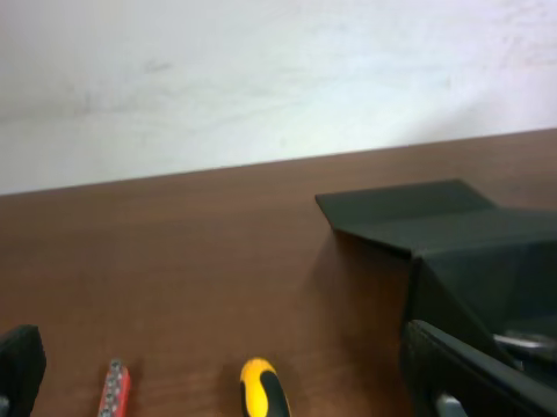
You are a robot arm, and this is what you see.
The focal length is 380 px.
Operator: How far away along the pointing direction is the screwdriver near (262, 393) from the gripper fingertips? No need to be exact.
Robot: 9 cm.
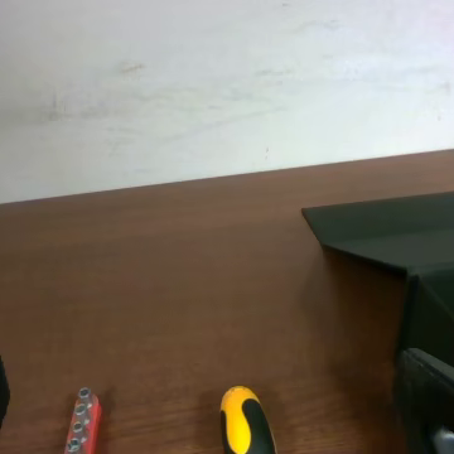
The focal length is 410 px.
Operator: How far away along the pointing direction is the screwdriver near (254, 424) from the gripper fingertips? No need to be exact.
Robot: 9 cm.
